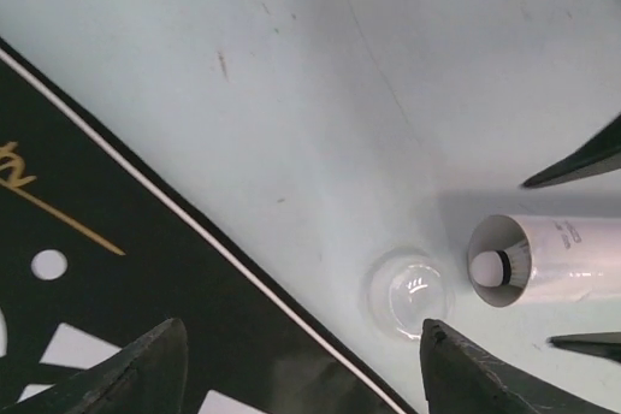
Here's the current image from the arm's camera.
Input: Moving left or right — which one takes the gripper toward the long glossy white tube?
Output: right
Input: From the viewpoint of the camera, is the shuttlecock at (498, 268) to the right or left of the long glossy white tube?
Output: left
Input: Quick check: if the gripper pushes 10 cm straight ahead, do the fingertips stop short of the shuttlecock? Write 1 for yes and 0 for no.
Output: 1
